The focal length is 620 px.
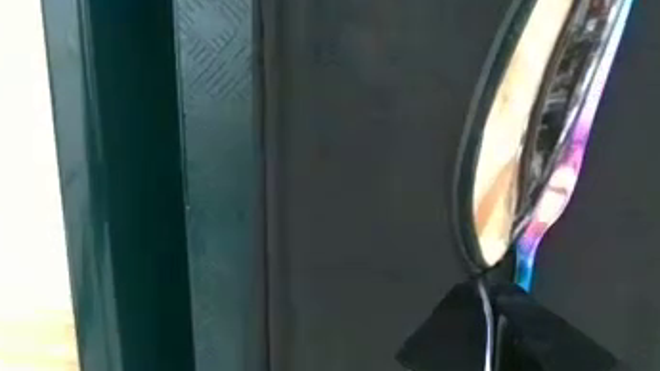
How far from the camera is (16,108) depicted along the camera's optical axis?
0.542ft

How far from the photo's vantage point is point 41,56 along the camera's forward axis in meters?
0.162

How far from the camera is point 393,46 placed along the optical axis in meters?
0.151

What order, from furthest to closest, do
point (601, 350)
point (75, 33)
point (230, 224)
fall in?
1. point (230, 224)
2. point (75, 33)
3. point (601, 350)

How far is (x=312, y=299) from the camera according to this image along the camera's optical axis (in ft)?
0.540

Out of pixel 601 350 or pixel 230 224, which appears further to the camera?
pixel 230 224

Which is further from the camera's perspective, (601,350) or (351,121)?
(351,121)

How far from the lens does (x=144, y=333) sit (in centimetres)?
16.4

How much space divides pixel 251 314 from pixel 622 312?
0.102m

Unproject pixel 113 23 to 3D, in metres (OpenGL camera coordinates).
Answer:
(-0.047, 0.036, -0.149)

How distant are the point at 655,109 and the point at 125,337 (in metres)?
0.146

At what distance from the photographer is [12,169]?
16.9 cm

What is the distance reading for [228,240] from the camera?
6.51 inches

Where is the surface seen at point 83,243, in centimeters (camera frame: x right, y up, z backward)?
(-5.5, -1.3, -15.1)

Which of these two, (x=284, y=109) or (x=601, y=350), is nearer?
(x=601, y=350)

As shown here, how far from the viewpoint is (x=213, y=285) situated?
0.552 ft

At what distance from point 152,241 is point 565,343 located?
0.114 m

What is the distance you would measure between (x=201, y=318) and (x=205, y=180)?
0.121 feet

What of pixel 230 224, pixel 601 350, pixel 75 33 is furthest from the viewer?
pixel 230 224

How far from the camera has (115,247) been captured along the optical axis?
0.509 feet

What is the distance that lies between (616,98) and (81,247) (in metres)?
0.134

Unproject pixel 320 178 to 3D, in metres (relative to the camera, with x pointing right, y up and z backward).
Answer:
(-0.002, 0.002, -0.158)

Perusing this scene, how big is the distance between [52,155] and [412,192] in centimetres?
9.0
